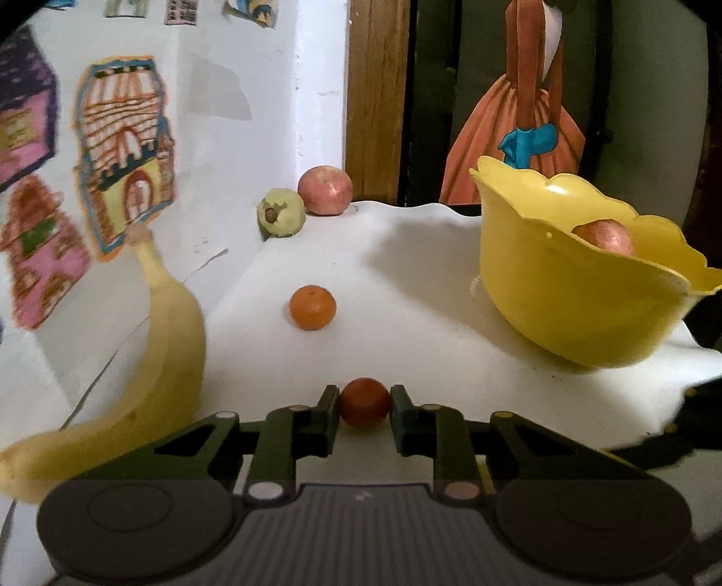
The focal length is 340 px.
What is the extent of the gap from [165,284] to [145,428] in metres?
0.078

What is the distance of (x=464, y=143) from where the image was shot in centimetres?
64.8

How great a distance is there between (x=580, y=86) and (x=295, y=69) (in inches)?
34.80

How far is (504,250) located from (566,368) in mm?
96

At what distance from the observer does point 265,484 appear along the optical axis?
0.061 m

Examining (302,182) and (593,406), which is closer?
(593,406)

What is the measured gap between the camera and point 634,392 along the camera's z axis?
178 mm

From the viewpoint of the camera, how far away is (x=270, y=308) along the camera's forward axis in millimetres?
239

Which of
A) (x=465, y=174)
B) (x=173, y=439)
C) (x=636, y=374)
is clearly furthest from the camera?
(x=465, y=174)

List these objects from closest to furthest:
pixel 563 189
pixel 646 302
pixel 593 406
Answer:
pixel 646 302
pixel 593 406
pixel 563 189

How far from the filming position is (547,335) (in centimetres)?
18.3

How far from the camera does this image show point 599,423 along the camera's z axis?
0.523 ft

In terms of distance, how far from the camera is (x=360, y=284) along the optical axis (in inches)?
10.74

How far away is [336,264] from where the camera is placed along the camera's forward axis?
29.8cm

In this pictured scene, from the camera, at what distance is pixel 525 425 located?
3.48 inches

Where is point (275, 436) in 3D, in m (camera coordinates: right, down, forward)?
(-0.025, 0.035, 0.088)

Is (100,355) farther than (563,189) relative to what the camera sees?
No

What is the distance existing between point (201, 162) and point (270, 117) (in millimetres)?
148

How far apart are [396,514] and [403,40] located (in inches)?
18.50

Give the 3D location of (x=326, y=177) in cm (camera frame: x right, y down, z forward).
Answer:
(-4.3, -15.8, 36.8)

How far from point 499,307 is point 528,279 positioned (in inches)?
1.59

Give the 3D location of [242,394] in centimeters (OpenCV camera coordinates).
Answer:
(-6.7, 4.6, 17.3)

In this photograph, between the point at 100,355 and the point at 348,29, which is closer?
the point at 100,355
